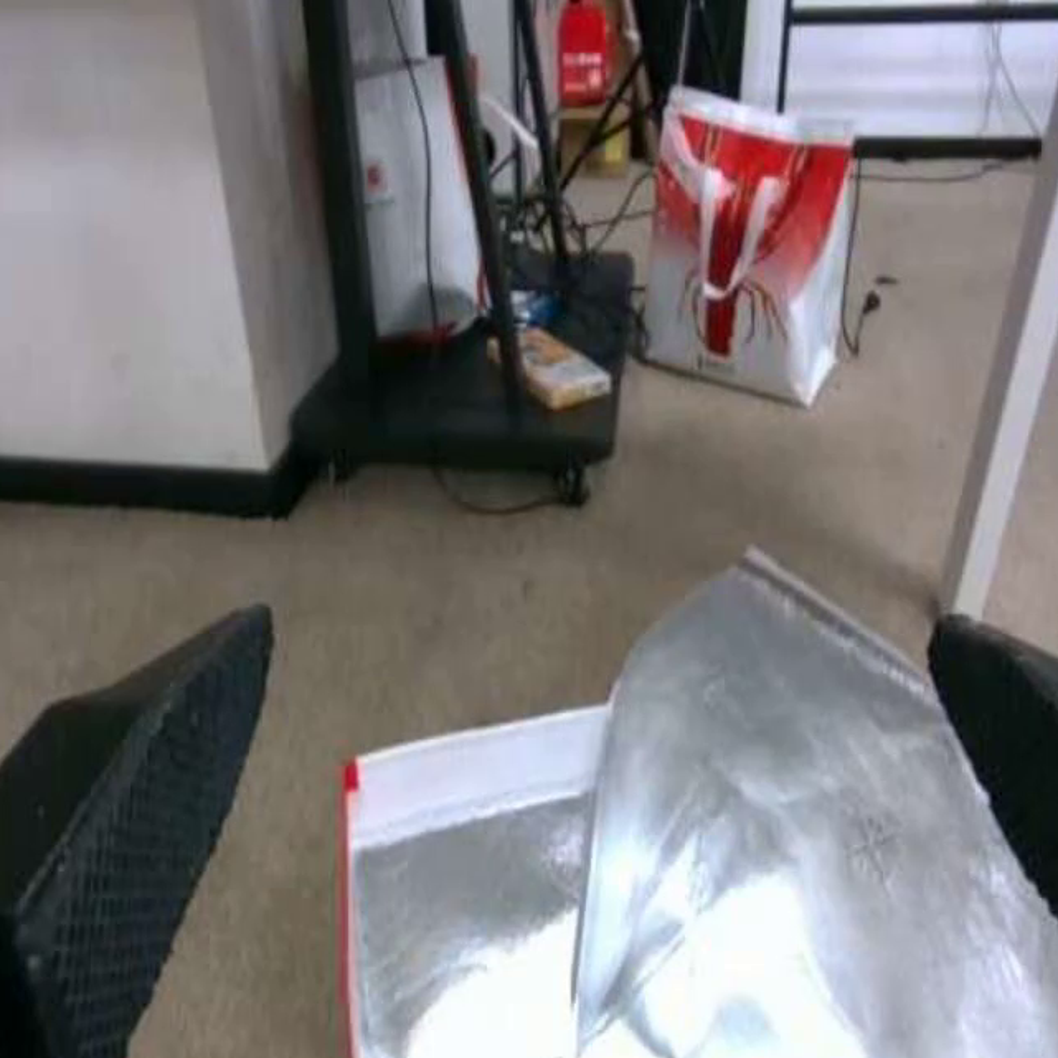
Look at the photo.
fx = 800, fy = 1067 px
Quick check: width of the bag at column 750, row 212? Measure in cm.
28.9 cm
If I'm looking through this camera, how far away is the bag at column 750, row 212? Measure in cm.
115.4 cm
